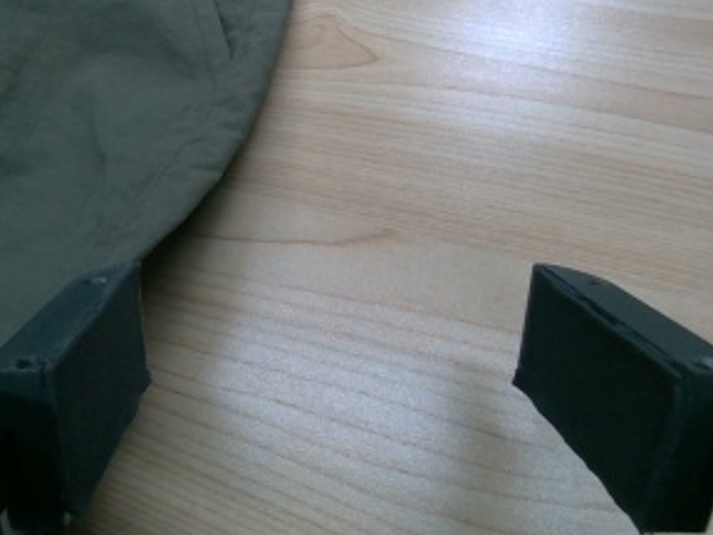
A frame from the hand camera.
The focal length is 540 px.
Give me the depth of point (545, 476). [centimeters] 11.8 cm
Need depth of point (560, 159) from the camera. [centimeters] 15.5 cm
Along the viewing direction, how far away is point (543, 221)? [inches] 5.7 in
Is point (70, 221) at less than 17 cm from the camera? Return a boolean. true
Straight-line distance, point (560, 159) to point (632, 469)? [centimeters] 9.9 cm
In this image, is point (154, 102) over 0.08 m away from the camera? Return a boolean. true
